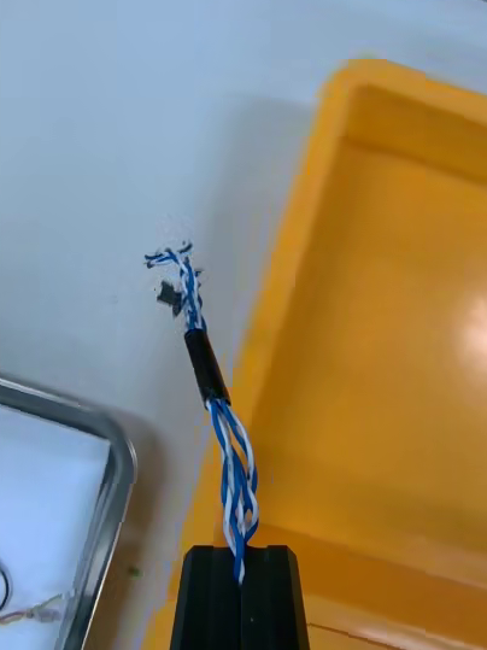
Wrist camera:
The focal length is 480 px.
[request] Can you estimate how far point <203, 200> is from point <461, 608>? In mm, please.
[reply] roughly 311 mm
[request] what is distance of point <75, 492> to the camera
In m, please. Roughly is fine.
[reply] Around 0.32 m.
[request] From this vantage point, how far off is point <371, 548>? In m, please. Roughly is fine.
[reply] 0.32 m, roughly.
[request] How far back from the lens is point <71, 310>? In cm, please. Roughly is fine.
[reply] It's 32 cm away.
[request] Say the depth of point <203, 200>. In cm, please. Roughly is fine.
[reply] 32 cm, roughly.
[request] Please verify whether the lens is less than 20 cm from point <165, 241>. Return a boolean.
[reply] false
